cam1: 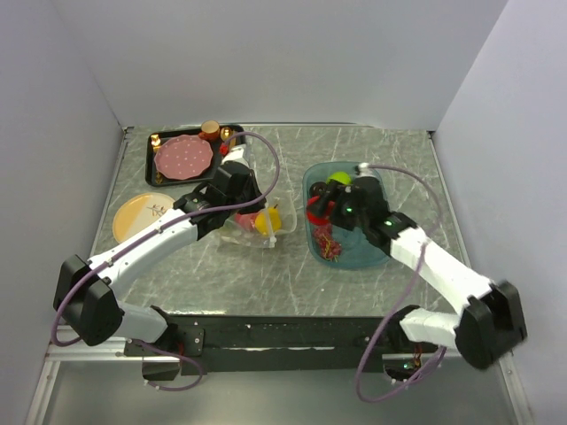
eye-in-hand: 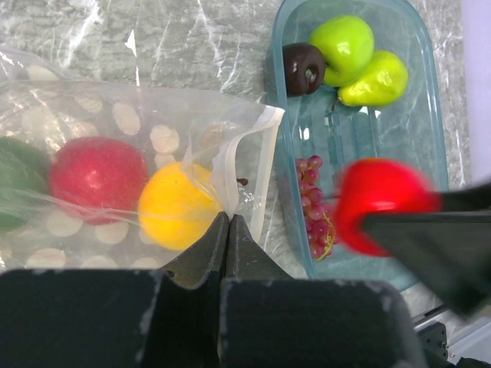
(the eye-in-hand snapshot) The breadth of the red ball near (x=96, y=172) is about eight centimetres.
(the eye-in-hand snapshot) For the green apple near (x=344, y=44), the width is six centimetres.
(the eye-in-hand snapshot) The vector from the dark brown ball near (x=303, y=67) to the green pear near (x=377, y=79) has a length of eleven centimetres.
